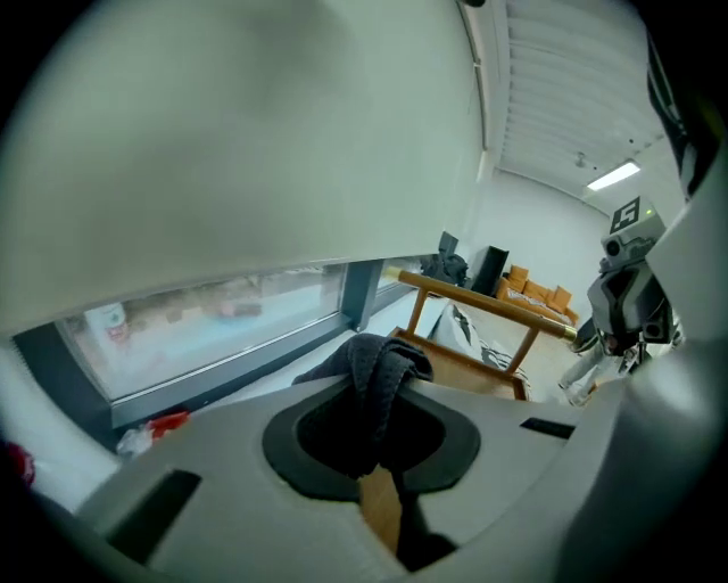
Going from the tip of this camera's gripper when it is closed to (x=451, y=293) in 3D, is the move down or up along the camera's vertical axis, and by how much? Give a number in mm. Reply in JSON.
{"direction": "up", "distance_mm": 43}

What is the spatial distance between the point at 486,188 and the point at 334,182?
3216 mm

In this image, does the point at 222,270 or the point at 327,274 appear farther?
the point at 327,274

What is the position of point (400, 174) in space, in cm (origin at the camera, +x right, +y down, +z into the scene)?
(12.6, -37.1, 49.6)

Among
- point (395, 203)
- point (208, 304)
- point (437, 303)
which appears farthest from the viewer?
point (437, 303)

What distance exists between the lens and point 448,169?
0.87 m

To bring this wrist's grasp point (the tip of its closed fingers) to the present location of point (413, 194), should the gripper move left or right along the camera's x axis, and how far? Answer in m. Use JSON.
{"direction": "right", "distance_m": 0.193}

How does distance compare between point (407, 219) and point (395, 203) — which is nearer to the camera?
point (395, 203)

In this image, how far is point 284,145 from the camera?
0.21 m

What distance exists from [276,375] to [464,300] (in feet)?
1.84

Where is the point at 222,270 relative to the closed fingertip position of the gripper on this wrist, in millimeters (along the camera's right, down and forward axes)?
(-217, -79, 104)

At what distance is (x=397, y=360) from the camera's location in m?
0.09

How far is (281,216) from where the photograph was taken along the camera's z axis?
0.26m

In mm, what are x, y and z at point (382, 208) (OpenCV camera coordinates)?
(61, -239, 490)

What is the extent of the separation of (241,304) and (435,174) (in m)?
0.99

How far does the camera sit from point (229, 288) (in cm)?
42.4

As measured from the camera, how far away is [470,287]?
3.17m

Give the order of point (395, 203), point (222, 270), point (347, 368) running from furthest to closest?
point (395, 203), point (222, 270), point (347, 368)

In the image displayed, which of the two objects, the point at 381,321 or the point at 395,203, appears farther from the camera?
the point at 381,321

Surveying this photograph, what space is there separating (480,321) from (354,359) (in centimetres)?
261.3

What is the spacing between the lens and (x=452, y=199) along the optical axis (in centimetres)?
117.1

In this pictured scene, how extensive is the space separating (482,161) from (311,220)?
345.5cm

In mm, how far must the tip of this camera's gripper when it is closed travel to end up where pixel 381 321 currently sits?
823

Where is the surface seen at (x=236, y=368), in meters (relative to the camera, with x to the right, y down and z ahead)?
(-0.368, 0.235, 0.407)

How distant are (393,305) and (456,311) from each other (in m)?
0.47

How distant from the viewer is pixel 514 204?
2.58 meters

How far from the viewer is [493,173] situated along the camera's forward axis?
2720 mm
